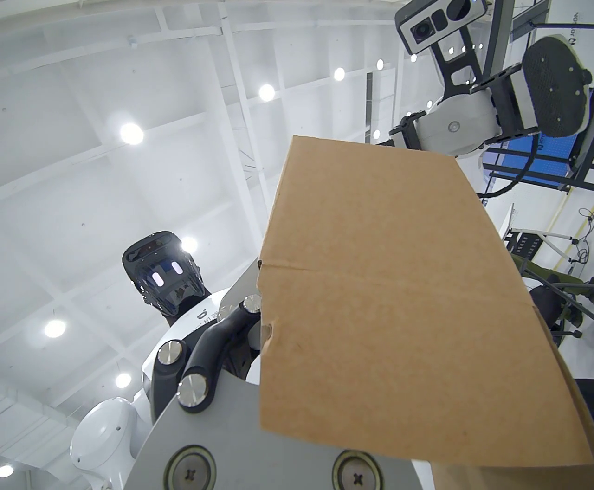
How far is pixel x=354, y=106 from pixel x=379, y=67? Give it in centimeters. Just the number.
86

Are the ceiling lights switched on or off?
The ceiling lights are switched on.

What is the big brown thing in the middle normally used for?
Packing, storing or shipping things

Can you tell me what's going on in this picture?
Looking up from a low angle, a brown piece of cardboard fills the middle of the view, with robot parts around it under a bright white ceiling dotted with lights.

